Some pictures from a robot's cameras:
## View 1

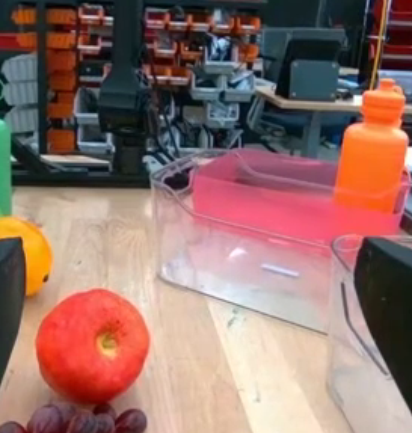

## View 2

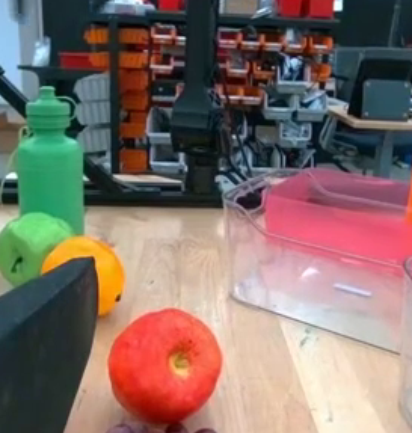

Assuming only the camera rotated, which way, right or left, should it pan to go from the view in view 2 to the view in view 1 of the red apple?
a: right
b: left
a
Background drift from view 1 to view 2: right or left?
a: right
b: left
a
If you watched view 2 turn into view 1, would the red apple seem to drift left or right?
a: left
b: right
a
